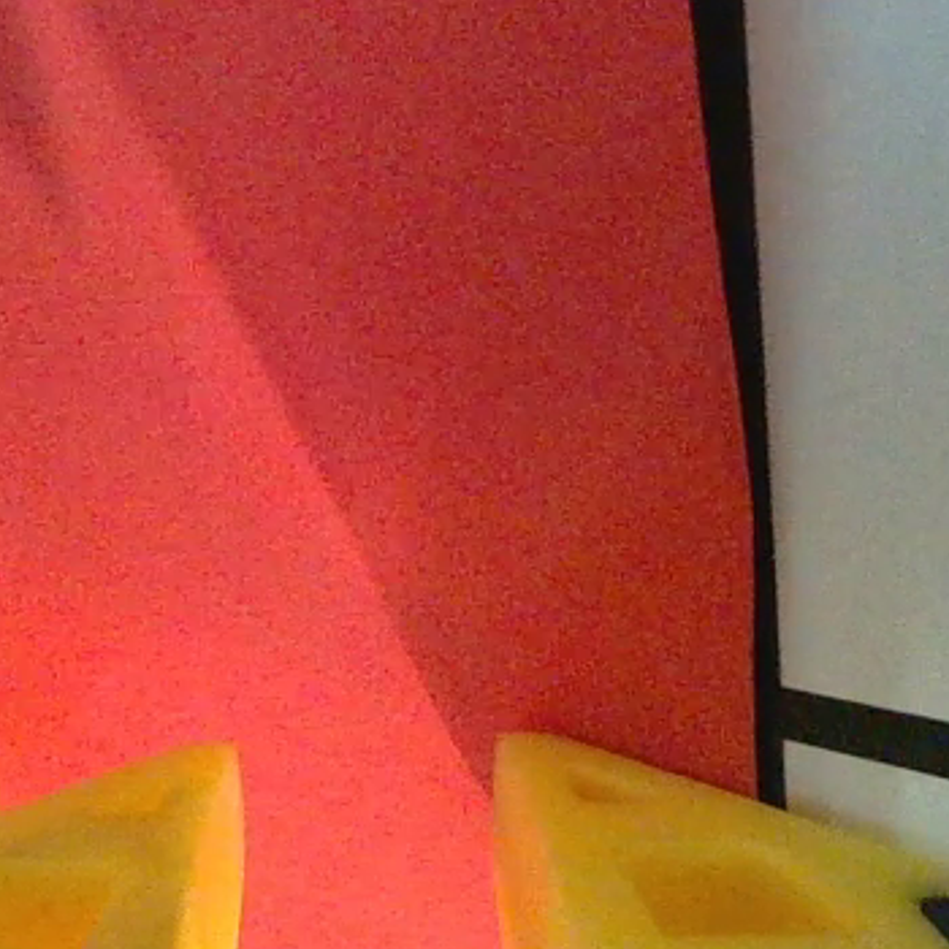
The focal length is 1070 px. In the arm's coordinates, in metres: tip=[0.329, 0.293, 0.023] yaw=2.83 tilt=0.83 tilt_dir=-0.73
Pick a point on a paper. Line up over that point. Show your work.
Paper: at (342, 226)
Spot straight below the gripper: (427, 760)
Error right in the picture: about -0.007 m
Error up in the picture: about 0.049 m
Picture right, in the arm's axes = (cos(yaw), sin(yaw)) = (cos(2.83), sin(2.83)) = (-0.952, 0.307)
Picture up, in the arm's axes = (-sin(yaw), cos(yaw)) = (-0.307, -0.952)
Move = error right * picture right + error up * picture up = -0.007 * (-0.952, 0.307) + 0.049 * (-0.307, -0.952) = (-0.008, -0.049) m
Goal = tip + move = (0.329, 0.293) + (-0.008, -0.049) = (0.321, 0.244) m
Length of the move = sqrt((-0.008)^2 + (-0.049)^2) = 0.050 m
Lined up before the move (within 0.02 m)? 0.050 >= 0.02, so no
